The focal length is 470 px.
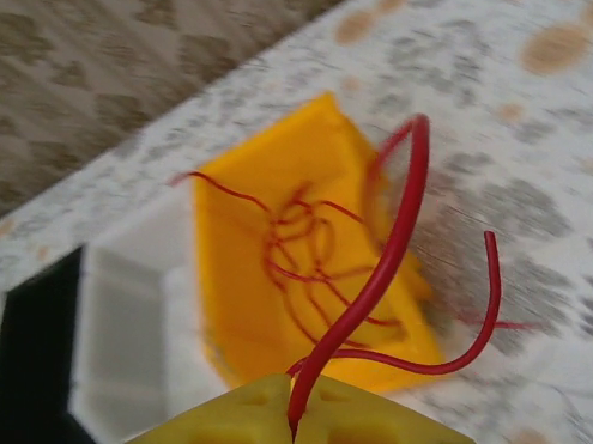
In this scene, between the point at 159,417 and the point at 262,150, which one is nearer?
the point at 262,150

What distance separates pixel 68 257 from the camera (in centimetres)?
39.5

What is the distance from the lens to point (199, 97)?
0.529 m

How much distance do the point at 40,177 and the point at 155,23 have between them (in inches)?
13.39

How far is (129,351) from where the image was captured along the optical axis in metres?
0.357

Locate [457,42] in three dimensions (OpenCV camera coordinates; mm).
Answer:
(123, -138, 359)

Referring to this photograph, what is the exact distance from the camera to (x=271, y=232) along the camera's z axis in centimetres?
37.0

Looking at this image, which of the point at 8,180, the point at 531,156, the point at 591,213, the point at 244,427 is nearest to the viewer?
the point at 244,427

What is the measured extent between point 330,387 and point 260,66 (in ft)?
1.479

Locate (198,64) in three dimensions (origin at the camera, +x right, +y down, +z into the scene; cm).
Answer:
(-11.0, -17.7, 51.8)

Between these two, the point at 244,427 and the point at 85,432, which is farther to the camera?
the point at 85,432

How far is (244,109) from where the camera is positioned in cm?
47.3

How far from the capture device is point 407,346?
9.64 inches

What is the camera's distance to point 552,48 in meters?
0.314

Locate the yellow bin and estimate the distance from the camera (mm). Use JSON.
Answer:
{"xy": [241, 213], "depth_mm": 349}

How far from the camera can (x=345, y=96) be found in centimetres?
40.2

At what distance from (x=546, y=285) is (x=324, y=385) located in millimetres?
221

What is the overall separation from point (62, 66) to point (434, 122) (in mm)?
410
